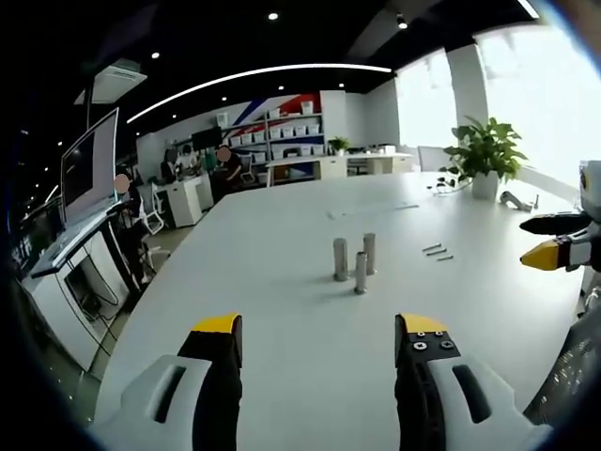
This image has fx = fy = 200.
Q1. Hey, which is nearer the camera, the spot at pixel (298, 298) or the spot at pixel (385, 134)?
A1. The spot at pixel (298, 298)

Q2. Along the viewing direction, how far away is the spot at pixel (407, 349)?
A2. 7 cm

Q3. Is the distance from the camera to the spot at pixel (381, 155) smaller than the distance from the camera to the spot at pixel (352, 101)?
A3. Yes

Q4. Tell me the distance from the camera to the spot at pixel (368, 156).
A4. 319 cm

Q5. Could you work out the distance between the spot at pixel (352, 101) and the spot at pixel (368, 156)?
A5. 297 cm

